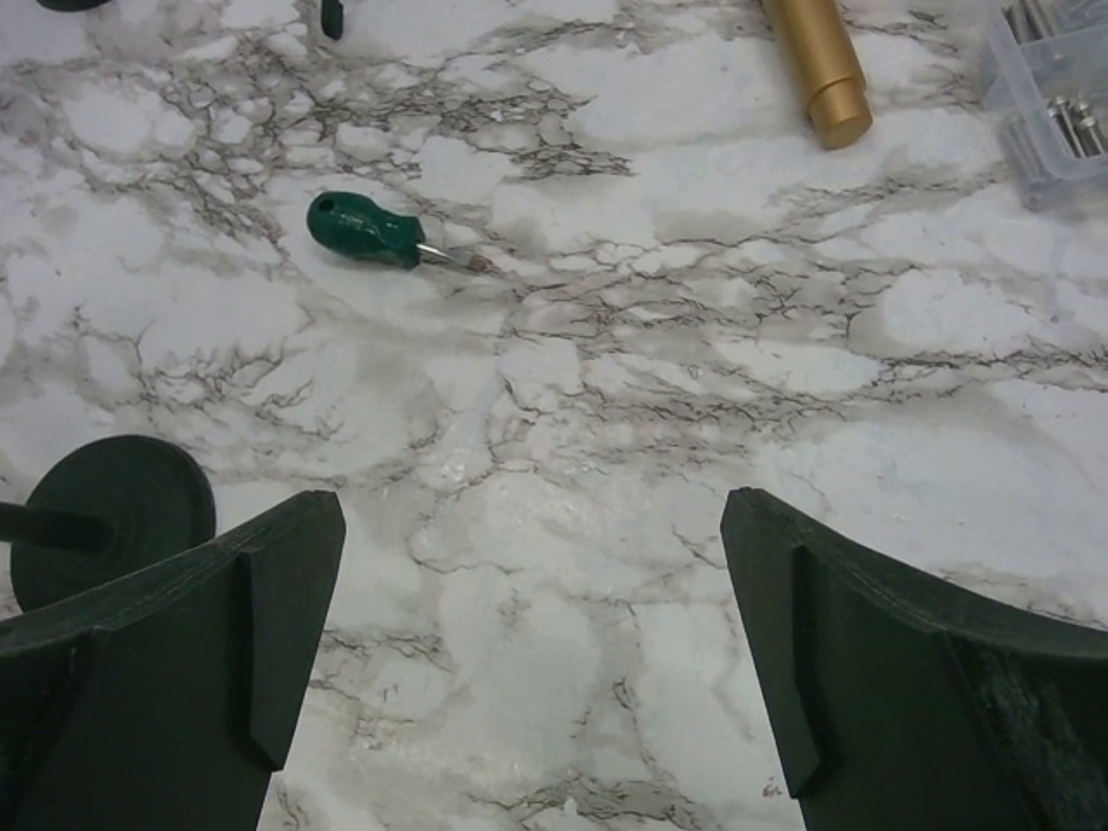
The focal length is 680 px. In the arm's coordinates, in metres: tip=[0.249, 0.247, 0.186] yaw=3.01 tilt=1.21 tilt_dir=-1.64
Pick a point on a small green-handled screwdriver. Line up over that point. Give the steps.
Small green-handled screwdriver: pixel (352, 225)
Going straight down, the gripper lands at: (613, 585)
Error right in the image: about -0.126 m
Error up in the image: about 0.182 m
Image right, in the arm's axes = (cos(yaw), sin(yaw)) = (cos(3.01), sin(3.01)) = (-0.991, 0.131)
Image up, in the arm's axes = (-sin(yaw), cos(yaw)) = (-0.131, -0.991)
Move = error right * image right + error up * image up = -0.126 * (-0.991, 0.131) + 0.182 * (-0.131, -0.991) = (0.101, -0.197) m
Target = tip + move = (0.249, 0.247) + (0.101, -0.197) = (0.350, 0.050) m
Distance to move = sqrt(0.101^2 + (-0.197)^2) = 0.221 m
Already lined up (within 0.02 m)? 0.221 >= 0.02, so no
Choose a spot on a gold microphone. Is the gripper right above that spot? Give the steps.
Gold microphone: pixel (828, 77)
Going straight down, the gripper lands at: (613, 585)
Error right in the image: about 0.119 m
Error up in the image: about 0.236 m
Image right, in the arm's axes = (cos(yaw), sin(yaw)) = (cos(3.01), sin(3.01)) = (-0.991, 0.131)
Image up, in the arm's axes = (-sin(yaw), cos(yaw)) = (-0.131, -0.991)
Move = error right * image right + error up * image up = 0.119 * (-0.991, 0.131) + 0.236 * (-0.131, -0.991) = (-0.149, -0.218) m
Target = tip + move = (0.249, 0.247) + (-0.149, -0.218) = (0.100, 0.029) m
Distance to move = sqrt((-0.149)^2 + (-0.218)^2) = 0.264 m
Lined up (within 0.02 m)? 0.264 >= 0.02, so no
